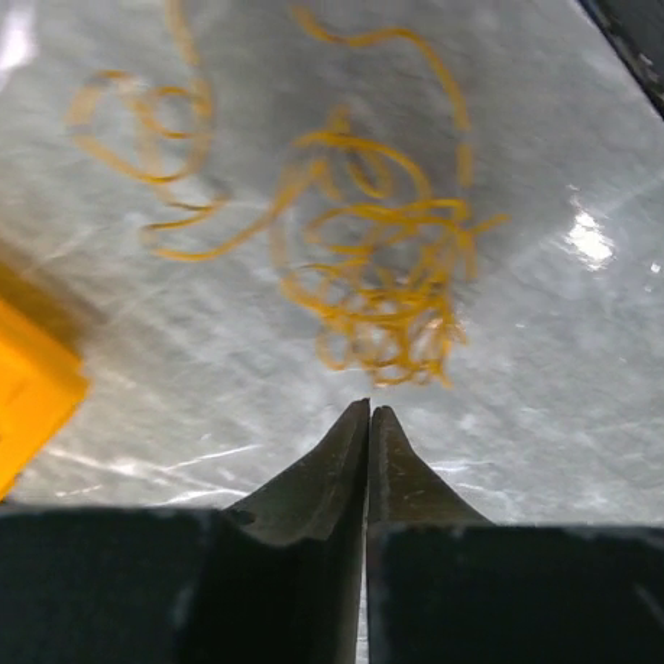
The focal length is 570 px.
Question: Tell me the sideways offset of the yellow bin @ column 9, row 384 relative to the end effector. I need it in centimetres. Leave out the unit. Count right as positive.
Answer: -12.4

Question: Depth estimate for the yellow bin, please. I need it in centimetres. Leave out the unit.
Answer: 18.9

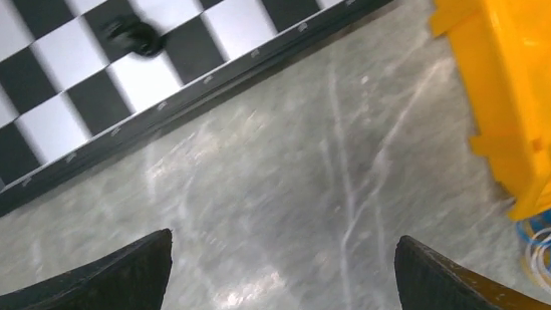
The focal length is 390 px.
Question: Tell me the sideways offset of the yellow bin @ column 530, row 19 relative to the end effector. I need it in centimetres. Leave out the unit. Positive means right.
Answer: 17.0

Question: Depth estimate for the chessboard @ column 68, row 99, please. I need it in centimetres. Leave out the unit.
Answer: 26.0

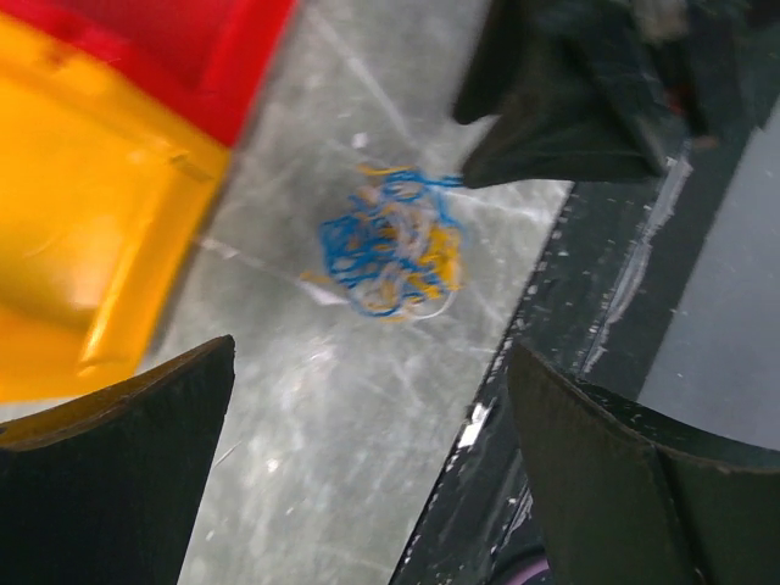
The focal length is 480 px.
Question: Tell me the sideways offset of the yellow bin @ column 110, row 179 relative to the end effector. I need it in centimetres. Leave out the unit. Count right as positive.
Answer: -12.9

Question: Depth estimate for the yellow bin, please. I need it in centimetres. Leave out the unit.
Answer: 22.7

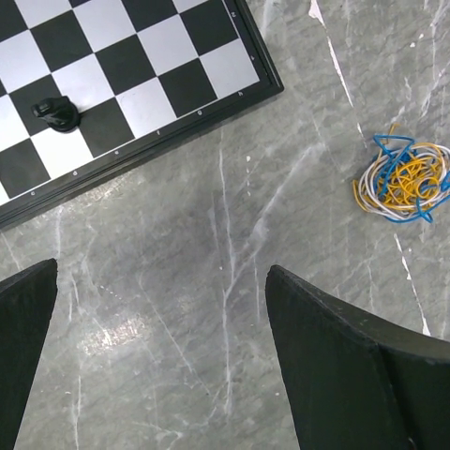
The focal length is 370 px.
Question: Tell me the sideways offset of the chessboard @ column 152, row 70 relative to the end effector. I need it in centimetres. Leave out the unit. Positive means right.
Answer: -1.4

Question: Depth estimate for the chessboard, please. I need it in centimetres. Leave out the unit.
Answer: 28.0

